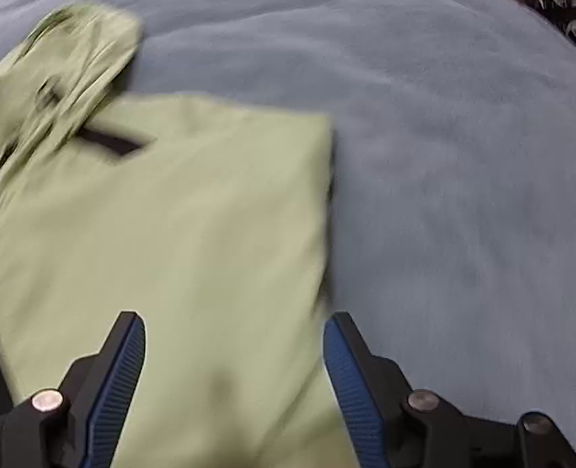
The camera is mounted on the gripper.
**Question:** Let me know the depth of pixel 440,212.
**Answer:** 23.4 cm

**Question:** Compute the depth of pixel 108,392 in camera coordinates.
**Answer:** 7.9 cm

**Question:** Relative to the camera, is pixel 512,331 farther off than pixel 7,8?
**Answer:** No

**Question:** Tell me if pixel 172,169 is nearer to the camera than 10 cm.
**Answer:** No

